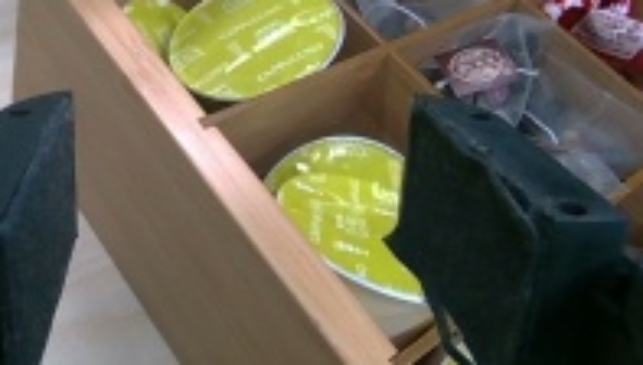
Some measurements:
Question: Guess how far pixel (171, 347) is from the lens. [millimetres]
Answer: Close to 213 mm.

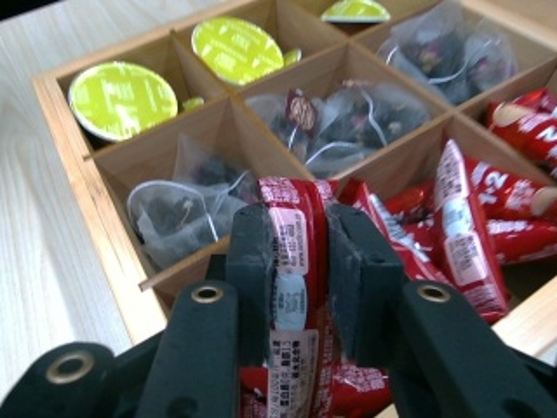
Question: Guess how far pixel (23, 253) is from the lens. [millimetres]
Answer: Close to 219 mm.

